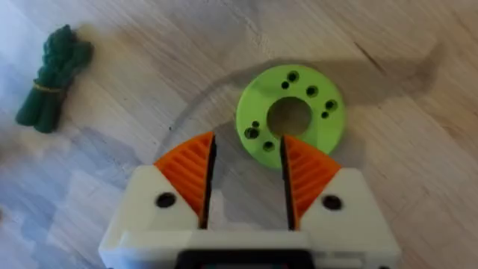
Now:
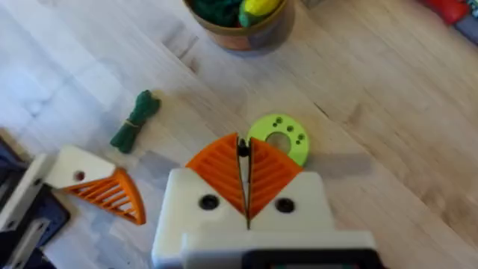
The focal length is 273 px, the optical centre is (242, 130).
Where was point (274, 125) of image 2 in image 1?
[284, 85]
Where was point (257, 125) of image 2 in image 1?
[255, 85]
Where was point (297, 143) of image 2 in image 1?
[324, 116]
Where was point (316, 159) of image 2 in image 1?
[352, 141]
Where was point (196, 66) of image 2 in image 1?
out of view
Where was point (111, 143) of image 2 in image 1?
[18, 120]
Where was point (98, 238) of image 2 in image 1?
[35, 246]
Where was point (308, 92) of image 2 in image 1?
[347, 22]
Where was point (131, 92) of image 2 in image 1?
[43, 29]
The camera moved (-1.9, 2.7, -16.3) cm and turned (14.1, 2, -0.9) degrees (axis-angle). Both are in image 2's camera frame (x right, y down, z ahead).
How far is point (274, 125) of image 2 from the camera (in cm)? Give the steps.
In image 1: (284, 85)
Lens distortion: small
With the camera's turn undone = (284, 85) rotated by (-14.1, -2, 0.9) degrees = (274, 153)
Shift in y = 153 − 125 = 28 px
Pixels from centre = 153 − 130 = 23 px
Depth = (focal length × move down − pixels from centre × move ahead) / shift = (273 × 2.7 − 23 × (-16.3)) / 28 = (737.1 − (-374.9)) / 28 = 1112 / 28 = 39.7 cm
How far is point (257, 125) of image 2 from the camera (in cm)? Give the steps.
In image 1: (255, 85)
Lens distortion: small
With the camera's turn undone = (255, 85) rotated by (-14.1, -2, 0.9) degrees = (246, 153)
Shift in y = 153 − 125 = 28 px
Pixels from centre = 153 − 130 = 23 px
Depth = (focal length × move down − pixels from centre × move ahead) / shift = (273 × 2.7 − 23 × (-16.3)) / 28 = (737.1 − (-374.9)) / 28 = 1112 / 28 = 39.7 cm
